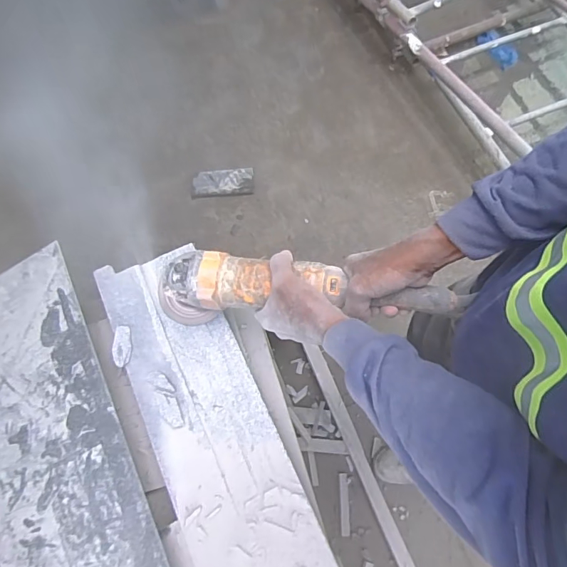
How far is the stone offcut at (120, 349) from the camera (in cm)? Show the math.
Endpoints: (122, 325), (122, 368)
Real size ≈ 6.0 cm
Size in the image = 368 - 325 = 43 px
Focal length ≈ 420 px
Depth = focal length × real size / size in the image = 420 × 6.0 / 43 = 58.6 cm
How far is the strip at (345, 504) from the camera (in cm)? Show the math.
Endpoints: (343, 472), (345, 537)
Real size ≈ 18.7 cm
Size in the image = √((345 - 343)² + (537 - 472)²) = 65 px
Depth = focal length × real size / size in the image = 420 × 18.7 / 65 = 120.8 cm
